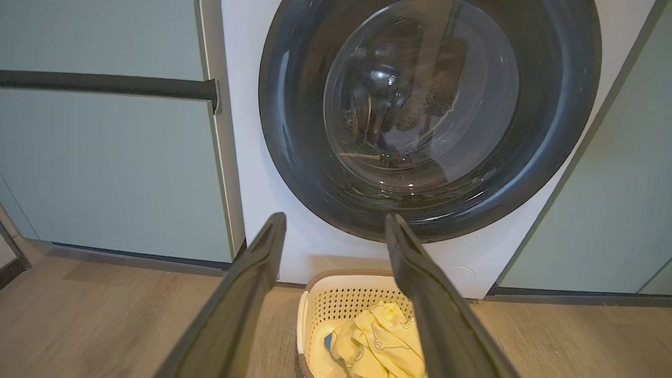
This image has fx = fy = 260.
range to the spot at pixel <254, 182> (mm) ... 496
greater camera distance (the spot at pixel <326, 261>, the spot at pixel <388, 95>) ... spot at pixel <326, 261>
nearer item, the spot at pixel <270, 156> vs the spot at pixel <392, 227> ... spot at pixel <392, 227>
